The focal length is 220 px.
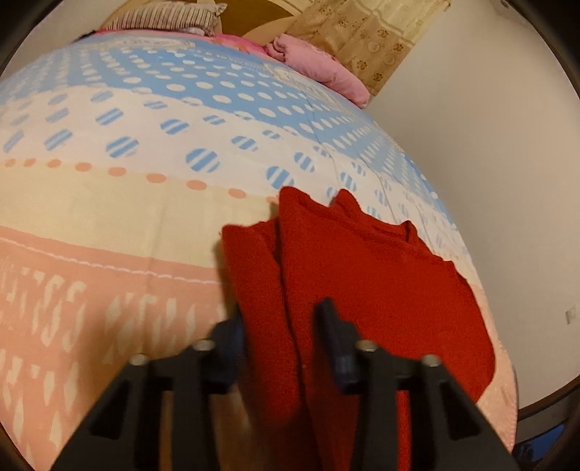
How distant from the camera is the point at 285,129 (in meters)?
0.28

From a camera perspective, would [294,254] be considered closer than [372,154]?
Yes

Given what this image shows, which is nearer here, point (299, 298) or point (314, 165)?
point (299, 298)

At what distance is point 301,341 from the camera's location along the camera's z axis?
0.10 m

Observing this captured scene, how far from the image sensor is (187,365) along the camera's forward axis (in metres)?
0.07

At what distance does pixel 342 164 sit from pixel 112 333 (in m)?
0.32

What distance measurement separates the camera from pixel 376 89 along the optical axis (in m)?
1.27

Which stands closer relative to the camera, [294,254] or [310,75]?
[294,254]

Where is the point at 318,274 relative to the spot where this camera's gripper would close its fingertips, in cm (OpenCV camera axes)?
(2.2, -1.7, 0.8)

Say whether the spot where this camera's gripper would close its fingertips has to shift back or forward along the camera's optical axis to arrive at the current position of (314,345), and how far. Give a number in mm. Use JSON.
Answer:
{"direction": "back", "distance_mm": 30}

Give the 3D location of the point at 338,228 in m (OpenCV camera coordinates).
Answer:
(0.048, -0.016, 0.189)

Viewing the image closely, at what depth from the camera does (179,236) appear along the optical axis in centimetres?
12.4

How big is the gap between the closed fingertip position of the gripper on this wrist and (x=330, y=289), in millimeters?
34

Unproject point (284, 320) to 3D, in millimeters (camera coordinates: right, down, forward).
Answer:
(1, 36, 107)

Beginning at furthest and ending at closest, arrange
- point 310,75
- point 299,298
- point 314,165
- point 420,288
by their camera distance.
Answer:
1. point 310,75
2. point 314,165
3. point 420,288
4. point 299,298

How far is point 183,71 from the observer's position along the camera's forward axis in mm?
277

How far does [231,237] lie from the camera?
0.13 meters

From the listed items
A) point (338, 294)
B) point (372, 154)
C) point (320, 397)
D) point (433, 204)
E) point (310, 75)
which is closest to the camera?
point (320, 397)

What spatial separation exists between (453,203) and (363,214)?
4.995ft

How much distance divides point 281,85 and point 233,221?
19.57 inches

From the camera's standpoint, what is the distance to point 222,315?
11.3 centimetres

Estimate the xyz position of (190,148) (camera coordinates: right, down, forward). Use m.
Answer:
(-0.081, -0.087, 0.168)

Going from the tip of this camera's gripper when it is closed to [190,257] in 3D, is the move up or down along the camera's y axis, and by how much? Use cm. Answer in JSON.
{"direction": "up", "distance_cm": 2.9}

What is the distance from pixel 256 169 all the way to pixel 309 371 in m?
0.17

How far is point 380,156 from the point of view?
0.48 m

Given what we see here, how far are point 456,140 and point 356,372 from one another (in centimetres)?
185.4

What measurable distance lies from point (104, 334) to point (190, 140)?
0.564ft
